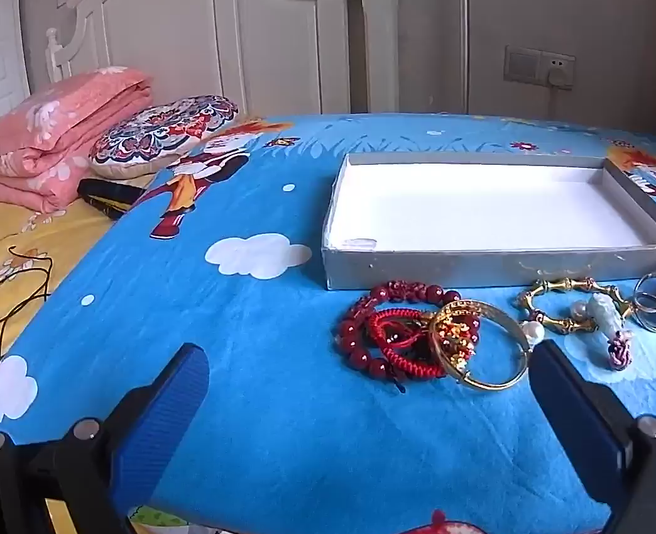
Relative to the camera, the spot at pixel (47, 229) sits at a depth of 31.4 inches.
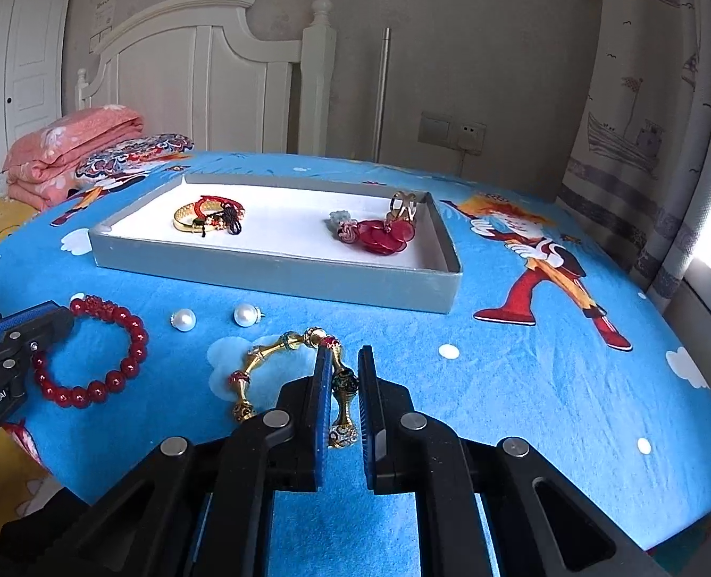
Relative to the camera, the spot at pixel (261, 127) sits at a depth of 35.8 inches.
